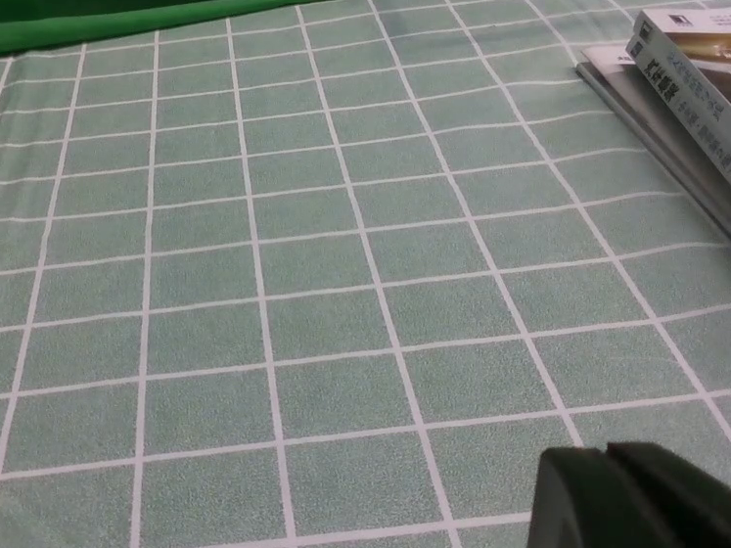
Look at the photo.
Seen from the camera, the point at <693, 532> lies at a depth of 9.6 cm.
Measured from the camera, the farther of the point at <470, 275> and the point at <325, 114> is the point at <325, 114>.
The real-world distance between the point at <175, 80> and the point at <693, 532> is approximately 48.7 cm.
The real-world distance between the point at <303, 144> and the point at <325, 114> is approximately 3.5 cm.
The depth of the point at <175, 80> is 53.5 cm.
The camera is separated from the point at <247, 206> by 41.9 cm.
